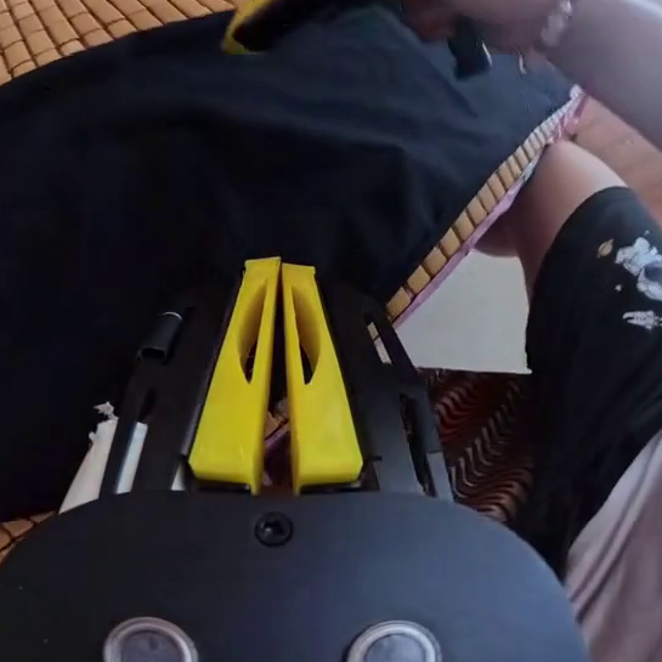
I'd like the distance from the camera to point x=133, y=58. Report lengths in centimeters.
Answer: About 17.8 cm
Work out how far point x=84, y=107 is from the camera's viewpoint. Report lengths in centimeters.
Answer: About 16.4 cm
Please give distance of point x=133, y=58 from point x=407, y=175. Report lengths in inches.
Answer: About 9.5 in
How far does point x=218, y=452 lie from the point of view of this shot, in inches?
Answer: About 2.6 in
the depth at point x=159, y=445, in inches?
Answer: About 2.5 in
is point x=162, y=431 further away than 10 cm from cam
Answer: Nope
